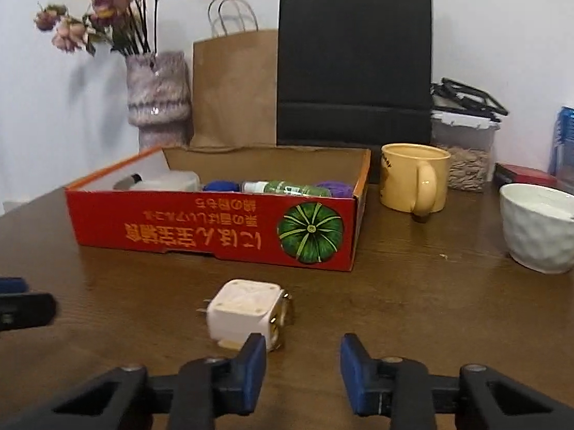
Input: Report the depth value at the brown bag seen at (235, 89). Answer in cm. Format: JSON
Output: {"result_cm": 66.6}
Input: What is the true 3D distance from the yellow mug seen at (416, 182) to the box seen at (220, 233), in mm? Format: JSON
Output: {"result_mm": 255}
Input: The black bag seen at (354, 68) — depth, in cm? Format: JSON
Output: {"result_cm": 55.4}
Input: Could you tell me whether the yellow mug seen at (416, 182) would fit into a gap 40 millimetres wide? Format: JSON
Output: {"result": false}
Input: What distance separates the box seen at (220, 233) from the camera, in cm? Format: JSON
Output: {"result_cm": 35.7}
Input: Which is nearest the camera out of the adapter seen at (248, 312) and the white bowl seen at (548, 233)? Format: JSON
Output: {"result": "adapter"}
